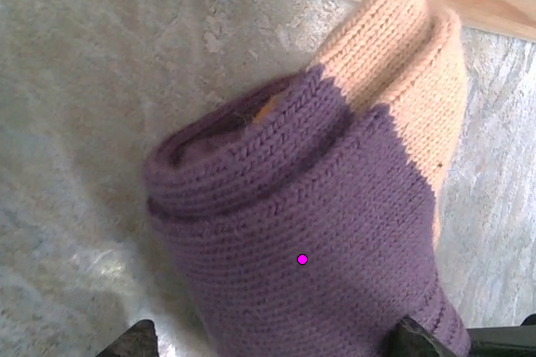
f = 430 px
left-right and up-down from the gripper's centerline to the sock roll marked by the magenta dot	Right 0.5 centimeters, then up 2.6 centimeters
